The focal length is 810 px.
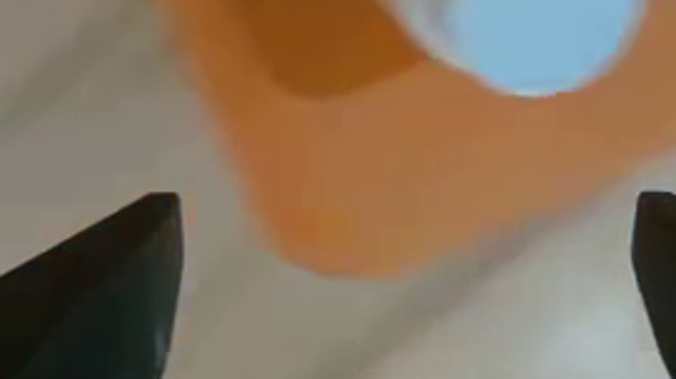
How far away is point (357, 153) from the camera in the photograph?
0.223 meters

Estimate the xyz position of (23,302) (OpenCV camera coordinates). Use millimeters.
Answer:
(-28, 10, 74)

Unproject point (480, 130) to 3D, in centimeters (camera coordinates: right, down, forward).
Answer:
(4.0, -1.7, 22.7)

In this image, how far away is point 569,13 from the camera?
0.135m

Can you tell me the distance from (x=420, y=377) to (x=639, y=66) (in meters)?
0.116

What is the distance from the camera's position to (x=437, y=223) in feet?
0.780

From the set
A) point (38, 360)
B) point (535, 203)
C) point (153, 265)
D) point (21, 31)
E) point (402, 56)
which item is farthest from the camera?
point (535, 203)

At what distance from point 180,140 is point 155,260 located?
0.398ft

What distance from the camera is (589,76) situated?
142mm

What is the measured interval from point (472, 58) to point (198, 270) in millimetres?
120

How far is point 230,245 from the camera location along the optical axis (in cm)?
22.8

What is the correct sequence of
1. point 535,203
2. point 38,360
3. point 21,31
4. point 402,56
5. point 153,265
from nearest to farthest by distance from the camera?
point 38,360 < point 153,265 < point 21,31 < point 402,56 < point 535,203

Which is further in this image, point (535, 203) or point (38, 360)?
point (535, 203)

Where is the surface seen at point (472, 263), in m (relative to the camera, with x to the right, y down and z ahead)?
(0.040, 0.021, 0.246)

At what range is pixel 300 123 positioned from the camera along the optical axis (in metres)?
0.216

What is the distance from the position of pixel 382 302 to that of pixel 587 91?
0.086 metres

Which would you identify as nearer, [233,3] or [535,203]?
[233,3]

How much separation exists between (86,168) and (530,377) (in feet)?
0.510

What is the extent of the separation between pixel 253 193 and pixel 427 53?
60 millimetres

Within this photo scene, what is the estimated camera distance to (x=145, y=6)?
19.4 centimetres

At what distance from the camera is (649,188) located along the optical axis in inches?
9.72

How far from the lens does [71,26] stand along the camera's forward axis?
0.193m
